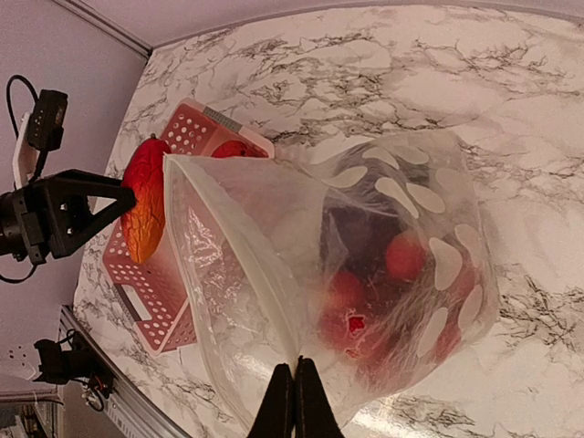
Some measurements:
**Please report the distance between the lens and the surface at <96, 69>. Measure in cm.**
64.9 centimeters.

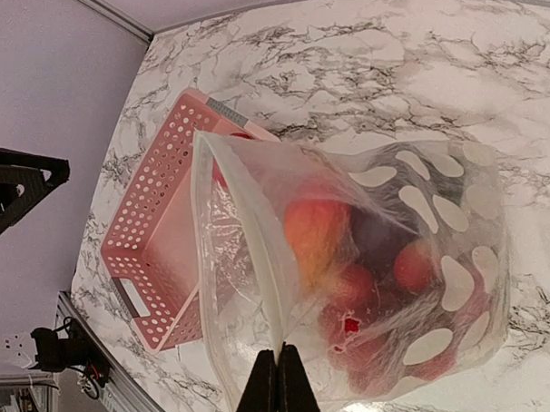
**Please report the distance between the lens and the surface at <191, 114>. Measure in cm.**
42.8 centimeters.

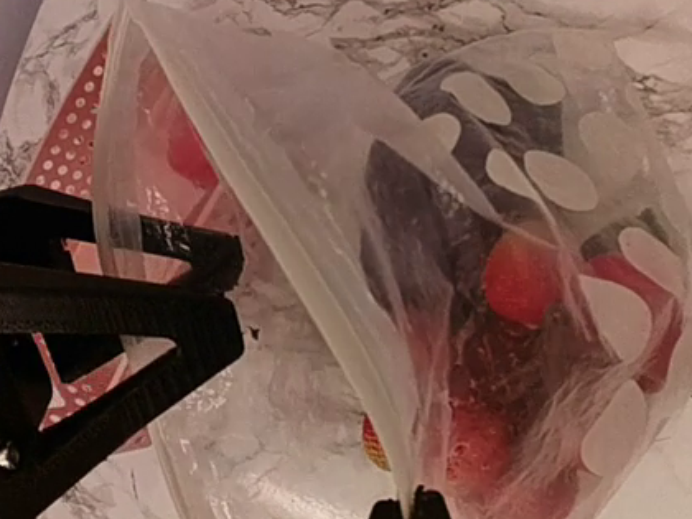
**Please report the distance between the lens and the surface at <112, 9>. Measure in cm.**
54.3 centimeters.

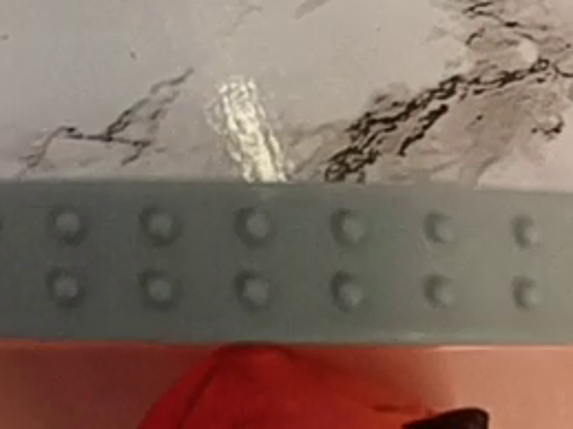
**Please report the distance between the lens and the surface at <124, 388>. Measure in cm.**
12.7 centimeters.

